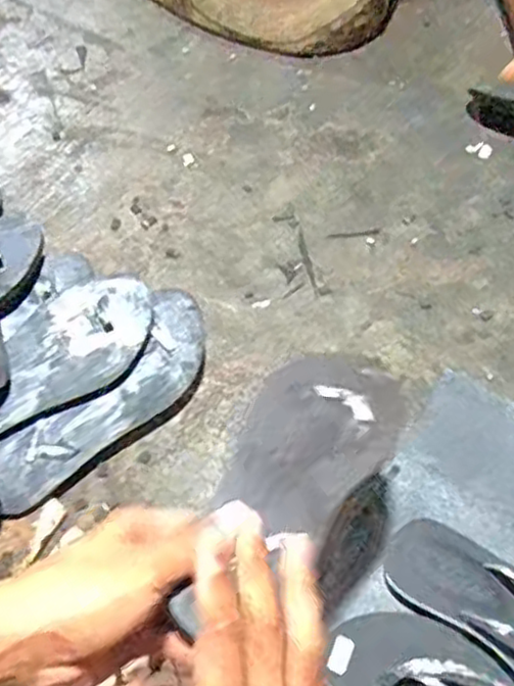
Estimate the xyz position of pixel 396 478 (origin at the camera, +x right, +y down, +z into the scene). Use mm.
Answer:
(123, 118, 643)

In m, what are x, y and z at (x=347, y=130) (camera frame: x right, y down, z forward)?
(0.114, -0.268, 0.896)

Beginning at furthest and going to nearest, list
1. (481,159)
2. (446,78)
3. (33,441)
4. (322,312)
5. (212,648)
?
(446,78)
(481,159)
(322,312)
(33,441)
(212,648)

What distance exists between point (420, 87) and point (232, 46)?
262 millimetres

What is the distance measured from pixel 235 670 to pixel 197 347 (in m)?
0.376

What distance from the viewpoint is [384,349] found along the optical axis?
721mm

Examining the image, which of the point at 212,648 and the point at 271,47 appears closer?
the point at 212,648

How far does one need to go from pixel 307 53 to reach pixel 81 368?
572mm

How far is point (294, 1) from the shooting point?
952 mm

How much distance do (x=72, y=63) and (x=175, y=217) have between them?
308 mm

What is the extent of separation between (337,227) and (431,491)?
0.314 metres

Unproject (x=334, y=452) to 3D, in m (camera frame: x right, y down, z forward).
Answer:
(0.049, 0.069, 0.460)

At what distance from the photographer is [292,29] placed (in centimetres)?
95.2

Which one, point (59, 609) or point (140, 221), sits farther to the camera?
point (140, 221)

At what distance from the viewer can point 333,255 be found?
78.5 centimetres

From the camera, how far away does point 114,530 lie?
374 millimetres

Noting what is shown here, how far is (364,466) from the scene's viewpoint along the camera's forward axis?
1.491ft

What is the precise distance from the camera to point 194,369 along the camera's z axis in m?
0.671

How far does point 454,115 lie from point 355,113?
0.125 metres

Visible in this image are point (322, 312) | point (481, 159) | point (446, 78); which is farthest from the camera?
point (446, 78)

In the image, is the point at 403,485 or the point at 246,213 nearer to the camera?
the point at 403,485

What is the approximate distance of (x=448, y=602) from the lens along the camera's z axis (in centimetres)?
57.2

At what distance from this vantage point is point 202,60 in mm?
962
